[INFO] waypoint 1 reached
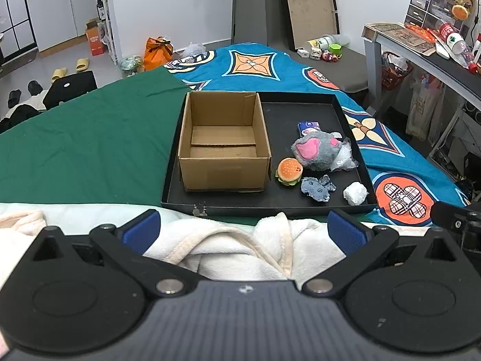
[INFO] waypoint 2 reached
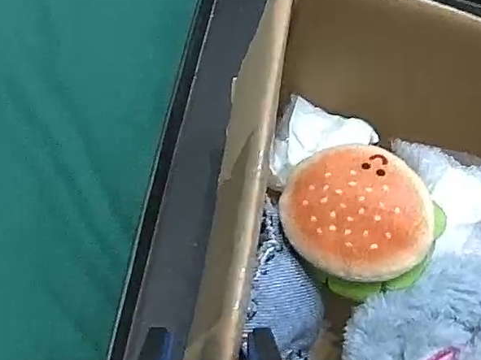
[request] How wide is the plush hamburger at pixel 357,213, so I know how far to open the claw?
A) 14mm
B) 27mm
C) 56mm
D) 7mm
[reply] C
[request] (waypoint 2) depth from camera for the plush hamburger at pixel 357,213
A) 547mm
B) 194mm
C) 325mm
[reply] B
